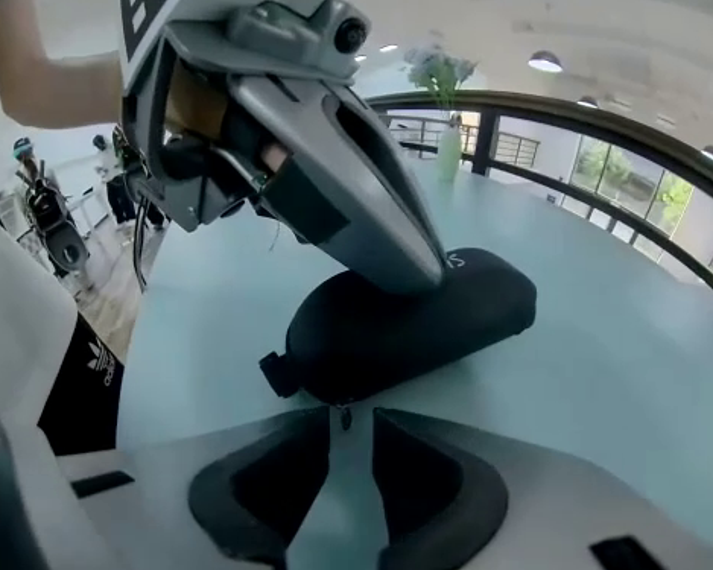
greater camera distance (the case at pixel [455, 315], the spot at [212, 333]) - the spot at [212, 333]
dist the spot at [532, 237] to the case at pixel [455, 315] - 31.1cm
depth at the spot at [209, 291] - 21.3cm
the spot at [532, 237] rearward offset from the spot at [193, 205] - 19.0cm
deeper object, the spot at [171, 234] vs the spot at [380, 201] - the spot at [171, 234]
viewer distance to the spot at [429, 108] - 78.0cm
